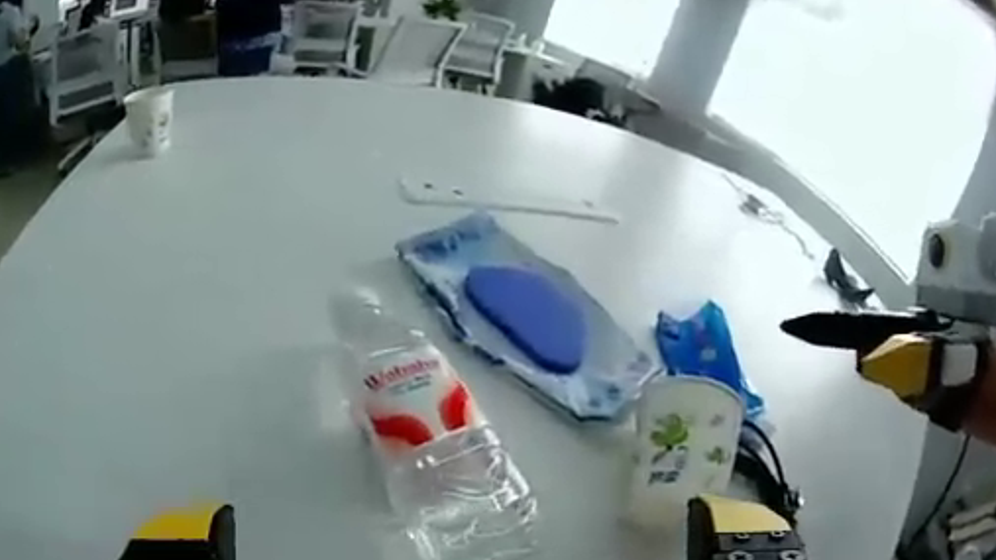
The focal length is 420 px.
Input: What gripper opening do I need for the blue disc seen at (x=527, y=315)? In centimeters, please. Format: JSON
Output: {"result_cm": 10.9}
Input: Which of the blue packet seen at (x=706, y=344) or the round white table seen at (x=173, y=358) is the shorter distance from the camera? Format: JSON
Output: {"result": "round white table"}
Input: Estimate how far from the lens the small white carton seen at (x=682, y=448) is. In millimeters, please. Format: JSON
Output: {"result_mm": 191}
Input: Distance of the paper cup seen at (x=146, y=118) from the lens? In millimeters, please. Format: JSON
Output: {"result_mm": 361}
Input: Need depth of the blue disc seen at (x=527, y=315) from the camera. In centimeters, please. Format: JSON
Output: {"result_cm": 30.8}
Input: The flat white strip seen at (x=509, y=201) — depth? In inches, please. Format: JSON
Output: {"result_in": 18.6}
